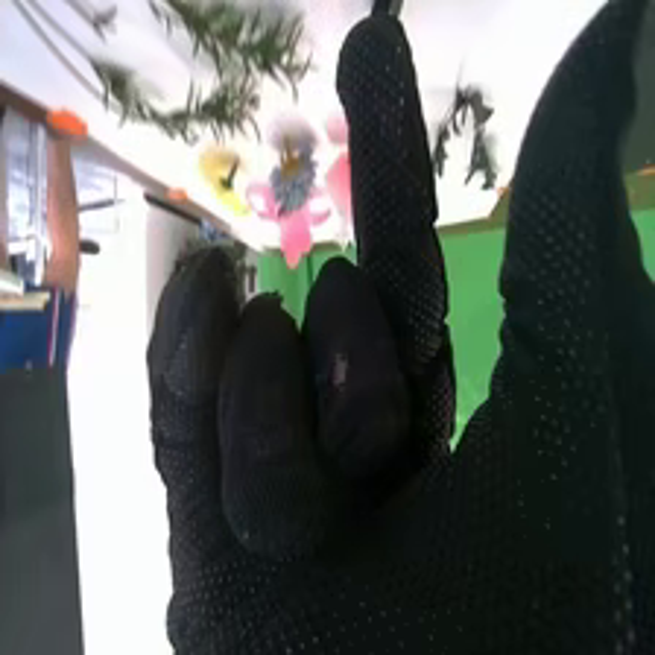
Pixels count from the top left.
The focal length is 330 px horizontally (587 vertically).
- the depth at the point at <311, 135>? A rough figure will do. Don't use digits.
- twenty-three centimetres
- What's the length of the vector from the point at <311, 135> to the point at <293, 48>? A rough figure will do. Don't use digits.
- seven centimetres
- How much is the distance from the point at <340, 168> to the point at <156, 609>? A rough figure will do. Don't use digits.
- three hundred thirty-one centimetres
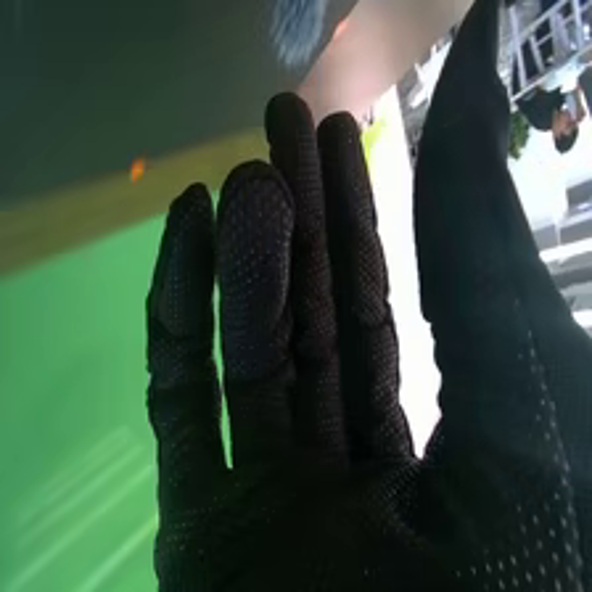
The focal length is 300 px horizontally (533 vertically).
- the depth at the point at <170, 85>? A rough figure will do. Don't use digits.
- twenty-two centimetres
- What's the length of the vector from the point at <72, 170> to the point at <403, 46>? A rough figure will do. Don't use digits.
- thirty-seven centimetres
- How much is the distance from the point at <167, 188> to the point at <170, 85>? A rough figure will do. Don't use digits.
- fifteen centimetres
